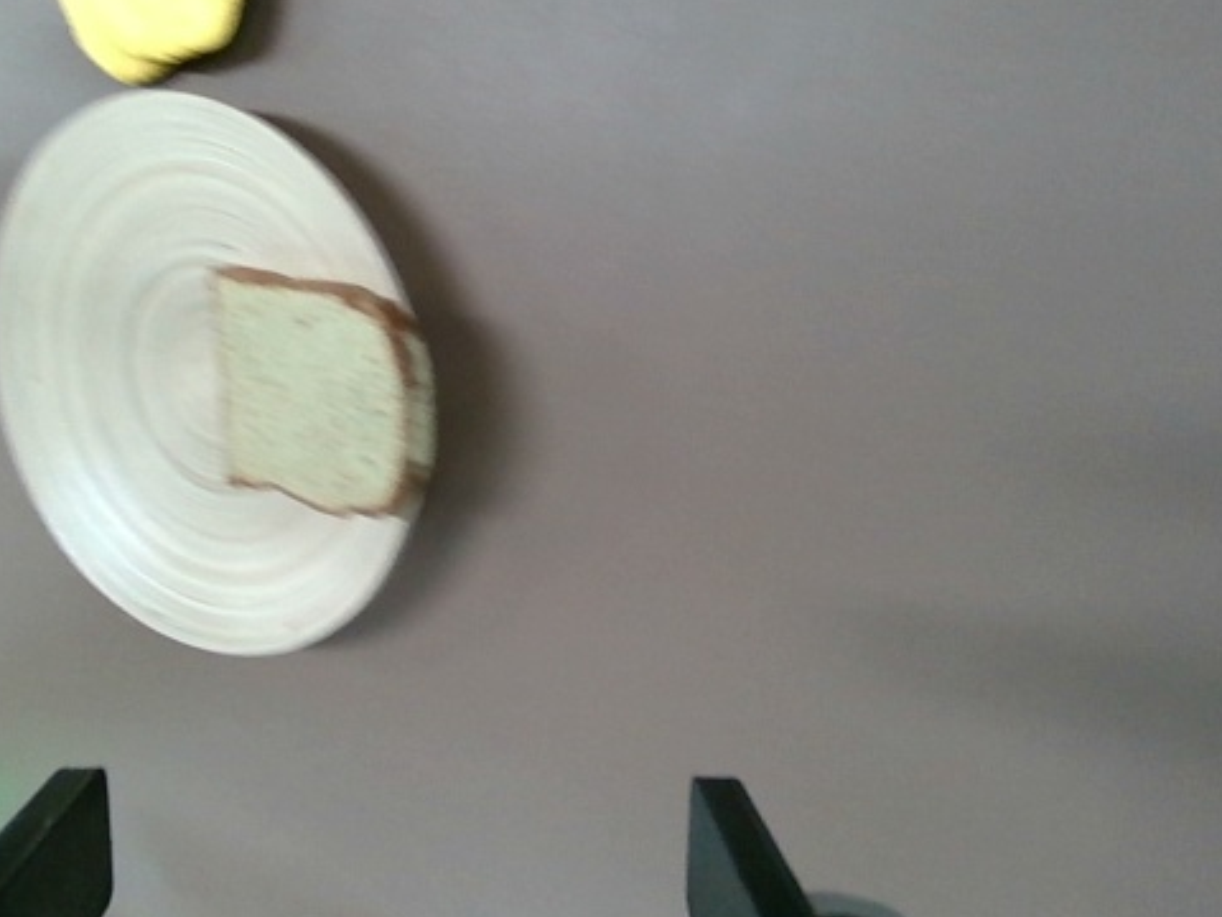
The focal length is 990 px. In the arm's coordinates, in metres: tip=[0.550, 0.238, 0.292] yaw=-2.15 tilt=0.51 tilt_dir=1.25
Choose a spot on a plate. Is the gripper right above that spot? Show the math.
Plate: at (156, 189)
Where the gripper would land: (771, 429)
Offset right in the image ≈ -0.314 m
Offset up in the image ≈ 0.102 m
Image right, in the arm's axes = (cos(yaw), sin(yaw)) = (cos(-2.15), sin(-2.15)) = (-0.547, -0.837)
Image up, in the arm's axes = (-sin(yaw), cos(yaw)) = (0.837, -0.547)
Move = offset right * image right + offset up * image up = -0.314 * (-0.547, -0.837) + 0.102 * (0.837, -0.547) = (0.257, 0.207) m
Goal = tip + move = (0.550, 0.238) + (0.257, 0.207) = (0.807, 0.445) m
Distance to move = sqrt(0.257^2 + 0.207^2) = 0.330 m
Lined up (within 0.02 m)? 0.330 >= 0.02, so no
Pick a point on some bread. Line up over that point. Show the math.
Bread: at (327, 368)
Where the gripper would land: (771, 429)
Offset right in the image ≈ -0.190 m
Offset up in the image ≈ 0.020 m
Image right, in the arm's axes = (cos(yaw), sin(yaw)) = (cos(-2.15), sin(-2.15)) = (-0.547, -0.837)
Image up, in the arm's axes = (-sin(yaw), cos(yaw)) = (0.837, -0.547)
Move = offset right * image right + offset up * image up = -0.190 * (-0.547, -0.837) + 0.020 * (0.837, -0.547) = (0.121, 0.148) m
Goal = tip + move = (0.550, 0.238) + (0.121, 0.148) = (0.671, 0.386) m
Distance to move = sqrt(0.121^2 + 0.148^2) = 0.191 m
Lined up to begin with (within 0.02 m)? 0.191 >= 0.02, so no
